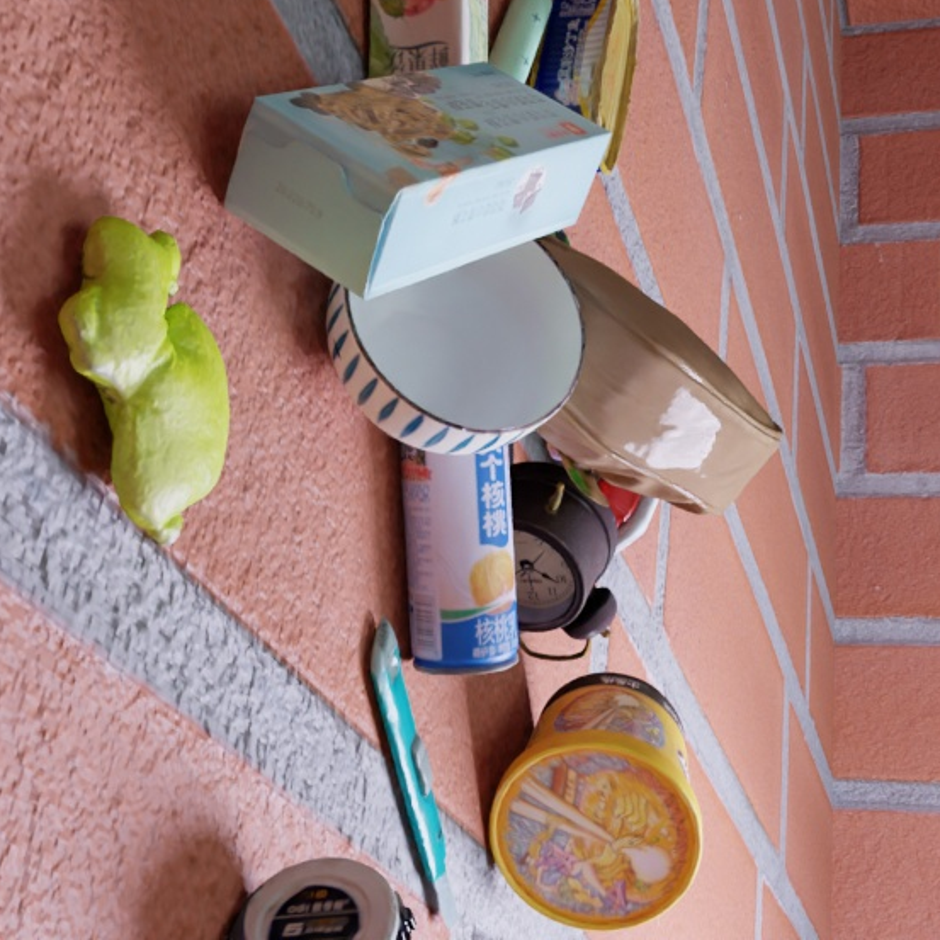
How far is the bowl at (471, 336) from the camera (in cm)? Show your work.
Opposite edges: (338, 378), (582, 321)
Actual span ≈ 11.3 cm
Span in the image = √((582 - 338)² + (378 - 321)²) = 251 px
Focal length ≈ 1560 px
Depth = focal length · actual span / span in the image = 1560 · 11.3 / 251 = 70.2 cm
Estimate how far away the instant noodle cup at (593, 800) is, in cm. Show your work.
Opposite edges: (593, 672), (593, 929)
Actual span ≈ 15.0 cm
Span in the image = 929 - 672 = 257 px
Depth = focal length · actual span / span in the image = 1560 · 15.0 / 257 = 91.1 cm
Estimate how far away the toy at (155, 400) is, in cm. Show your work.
Opposite edges: (99, 217), (194, 504)
Actual span ≈ 10.0 cm
Span in the image = √((194 - 99)² + (504 - 217)²) = 302 px
Depth = focal length · actual span / span in the image = 1560 · 10.0 / 302 = 51.7 cm
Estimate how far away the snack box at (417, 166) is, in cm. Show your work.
Opposite edges: (224, 200), (609, 141)
Actual span ≈ 16.2 cm
Span in the image = √((609 - 224)² + (200 - 141)²) = 389 px
Depth = focal length · actual span / span in the image = 1560 · 16.2 / 389 = 65.0 cm
